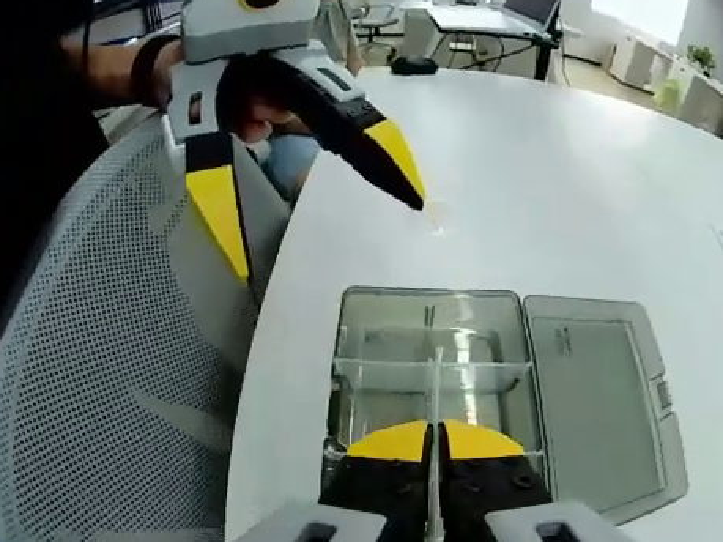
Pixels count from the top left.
- What is the depth value of point column 463, row 348?
A) 9.1 inches B) 4.8 inches
- A)
- Report the depth value at the white table @ column 602, row 189.
A) 13.3 inches B) 47.3 inches C) 20.3 inches D) 31.0 inches
- A)
- How far is point column 622, row 249 from me, looking through this camera?
A) 2.8 inches B) 5.4 inches C) 10.8 inches
- C)
